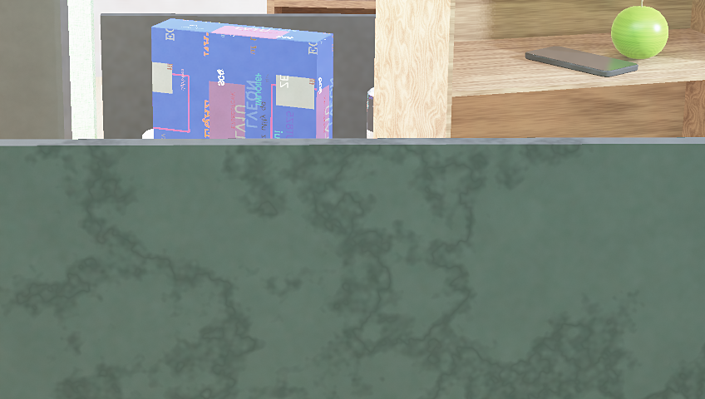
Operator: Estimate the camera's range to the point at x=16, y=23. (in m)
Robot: 3.86
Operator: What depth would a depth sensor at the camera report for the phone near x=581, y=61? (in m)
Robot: 2.20
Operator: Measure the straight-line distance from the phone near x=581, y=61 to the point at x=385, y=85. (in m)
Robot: 0.26
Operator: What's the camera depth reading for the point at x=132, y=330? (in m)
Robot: 1.48
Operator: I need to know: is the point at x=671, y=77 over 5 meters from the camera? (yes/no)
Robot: No
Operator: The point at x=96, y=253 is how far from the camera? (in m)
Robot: 1.46
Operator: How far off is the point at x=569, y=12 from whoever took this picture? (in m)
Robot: 2.38
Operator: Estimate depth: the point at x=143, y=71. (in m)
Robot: 2.86
